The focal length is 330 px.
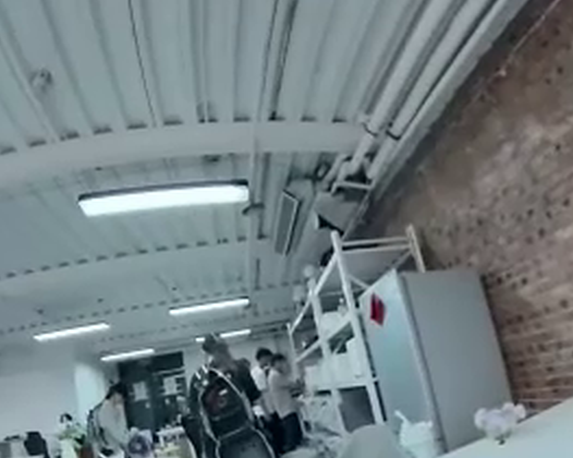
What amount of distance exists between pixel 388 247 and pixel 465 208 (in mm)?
624

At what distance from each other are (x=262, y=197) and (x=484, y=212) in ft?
7.657

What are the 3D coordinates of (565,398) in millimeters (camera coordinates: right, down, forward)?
(1296, 752, 1042)

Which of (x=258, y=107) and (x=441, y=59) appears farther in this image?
(x=258, y=107)

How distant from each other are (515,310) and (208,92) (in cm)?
234.6

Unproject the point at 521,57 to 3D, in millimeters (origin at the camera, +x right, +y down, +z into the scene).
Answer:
(1113, -946, 1373)

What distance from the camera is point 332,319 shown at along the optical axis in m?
2.612

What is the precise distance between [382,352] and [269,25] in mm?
1999

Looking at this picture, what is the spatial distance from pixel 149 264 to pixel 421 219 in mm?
3406

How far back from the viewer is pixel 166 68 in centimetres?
206.1

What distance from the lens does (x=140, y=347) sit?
4.967 metres

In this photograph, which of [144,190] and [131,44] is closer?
[131,44]

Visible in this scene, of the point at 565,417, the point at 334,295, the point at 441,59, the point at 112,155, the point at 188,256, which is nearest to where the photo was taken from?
the point at 565,417

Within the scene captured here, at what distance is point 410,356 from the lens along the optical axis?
4.608 ft

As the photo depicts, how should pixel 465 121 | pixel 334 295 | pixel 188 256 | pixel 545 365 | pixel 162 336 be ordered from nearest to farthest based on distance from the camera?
pixel 545 365, pixel 465 121, pixel 334 295, pixel 188 256, pixel 162 336

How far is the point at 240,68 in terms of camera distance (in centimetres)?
214.8

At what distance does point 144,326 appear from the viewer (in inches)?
198.01

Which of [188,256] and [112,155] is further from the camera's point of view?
[188,256]

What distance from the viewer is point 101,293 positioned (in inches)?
188.12

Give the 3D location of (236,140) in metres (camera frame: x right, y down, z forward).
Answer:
(-0.369, -0.640, 2.485)

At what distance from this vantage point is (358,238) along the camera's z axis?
361.7 cm

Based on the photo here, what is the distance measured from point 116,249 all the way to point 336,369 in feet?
9.814

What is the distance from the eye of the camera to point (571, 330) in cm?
106.5
